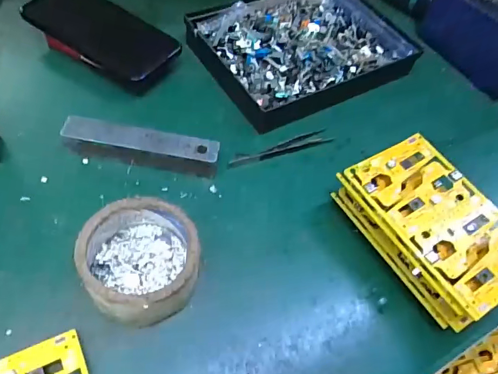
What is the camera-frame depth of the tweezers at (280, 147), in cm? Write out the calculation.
Edge pixels: (228, 167), (331, 138)
Physical size across the view ≈ 10.7 cm
Size in pixels = √((331 - 228)² + (167 - 138)²) = 107 px
Focal length ≈ 430 px
Depth = focal length × physical size / size in pixels = 430 × 10.7 / 107 = 43.0 cm
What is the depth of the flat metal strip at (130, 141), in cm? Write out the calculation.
Edge pixels: (63, 125), (218, 152)
Physical size across the view ≈ 14.4 cm
Size in pixels = √((218 - 63)² + (152 - 125)²) = 157 px
Depth = focal length × physical size / size in pixels = 430 × 14.4 / 157 = 39.4 cm
